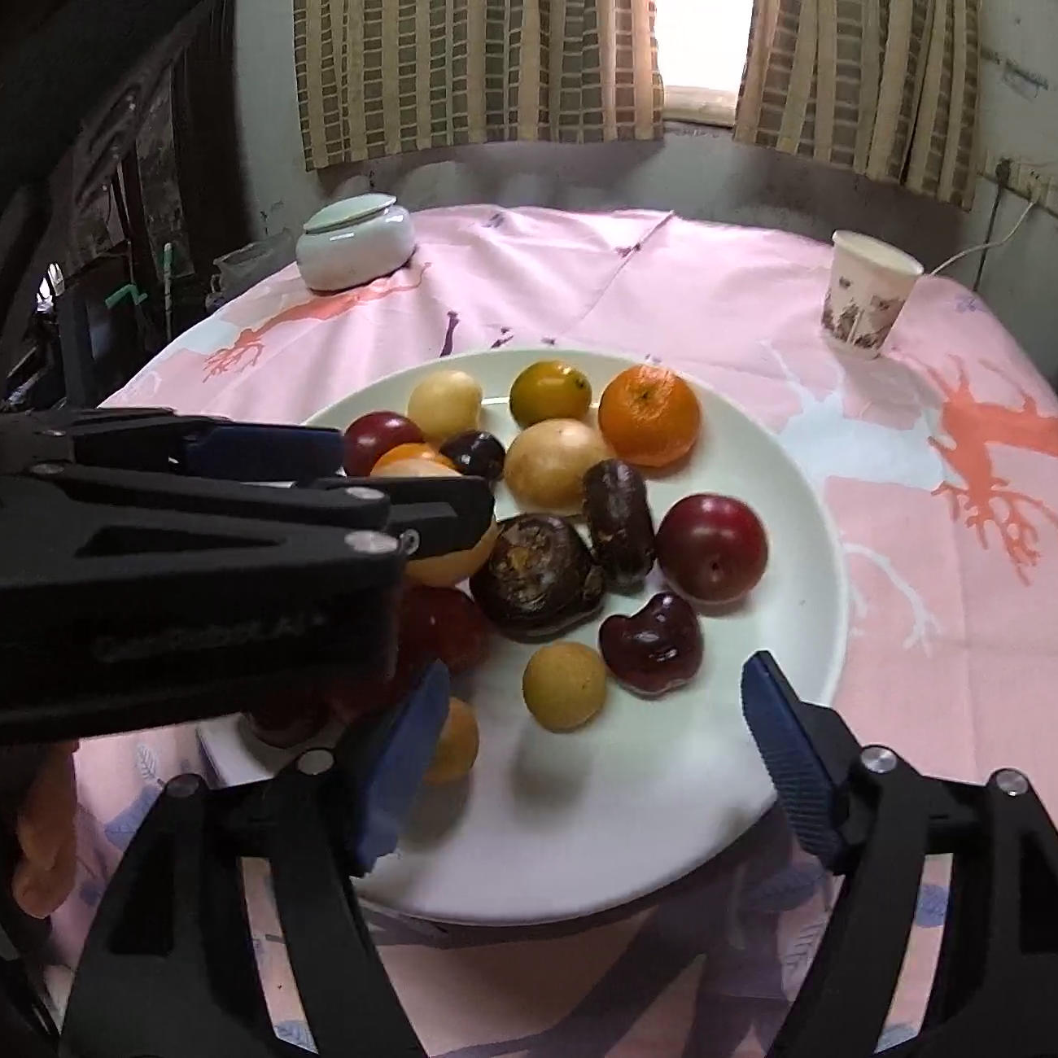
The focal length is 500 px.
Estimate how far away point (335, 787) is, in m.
0.07
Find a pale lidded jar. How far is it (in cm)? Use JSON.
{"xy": [353, 241], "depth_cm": 40.2}
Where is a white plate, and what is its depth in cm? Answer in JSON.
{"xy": [801, 522], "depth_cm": 18.5}
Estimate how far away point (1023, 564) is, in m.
0.19
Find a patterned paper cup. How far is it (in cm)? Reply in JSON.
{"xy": [866, 298], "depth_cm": 29.1}
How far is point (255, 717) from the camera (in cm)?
12.8
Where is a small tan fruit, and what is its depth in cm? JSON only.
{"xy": [565, 684], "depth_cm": 14.5}
